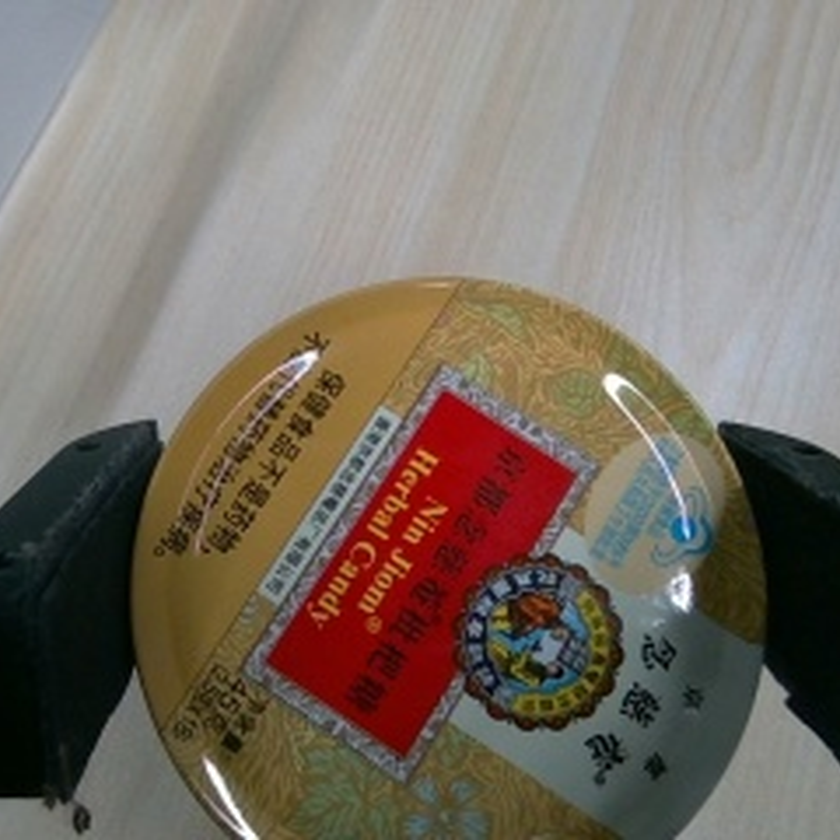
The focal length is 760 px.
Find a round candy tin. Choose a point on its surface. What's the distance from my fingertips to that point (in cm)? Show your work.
Where the fingertips would meet: at (436, 464), depth ≈ 11.2 cm
Round candy tin: at (453, 575), depth ≈ 7.7 cm
Forward = object depth - fingertip depth = 7.7 - 11.2 = -3.5 cm
Right of the fingertips ≈ -0.2 cm
Down from the fingertips ≈ 0.9 cm
Distance = √(forward² + right² + down²) = √((-3.5)² + (-0.2)² + 0.9²) = 3.6 cm
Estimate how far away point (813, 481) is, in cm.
8.0
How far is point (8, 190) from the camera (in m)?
0.172
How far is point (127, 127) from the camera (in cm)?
17.8
